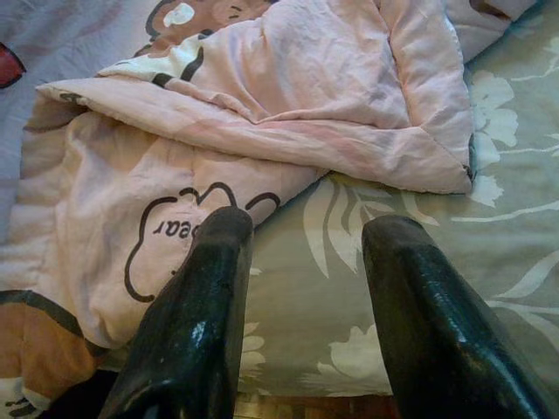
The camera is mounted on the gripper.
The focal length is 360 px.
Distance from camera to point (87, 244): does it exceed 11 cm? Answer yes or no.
yes

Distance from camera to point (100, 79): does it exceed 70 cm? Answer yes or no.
no

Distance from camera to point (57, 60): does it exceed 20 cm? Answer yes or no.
yes

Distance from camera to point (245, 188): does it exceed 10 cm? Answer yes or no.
yes

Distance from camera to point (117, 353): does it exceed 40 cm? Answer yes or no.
no

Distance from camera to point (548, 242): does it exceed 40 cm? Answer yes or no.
no

